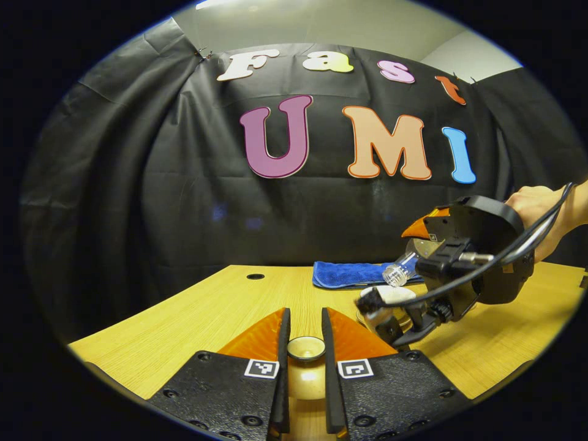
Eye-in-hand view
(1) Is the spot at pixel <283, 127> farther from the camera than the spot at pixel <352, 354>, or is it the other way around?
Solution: the spot at pixel <283, 127>
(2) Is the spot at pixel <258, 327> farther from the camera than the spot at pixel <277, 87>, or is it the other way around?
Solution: the spot at pixel <277, 87>
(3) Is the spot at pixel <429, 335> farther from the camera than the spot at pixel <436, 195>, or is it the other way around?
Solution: the spot at pixel <436, 195>
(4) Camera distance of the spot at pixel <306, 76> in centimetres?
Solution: 60.6 cm
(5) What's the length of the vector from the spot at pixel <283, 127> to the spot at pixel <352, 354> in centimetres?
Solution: 70.2 cm
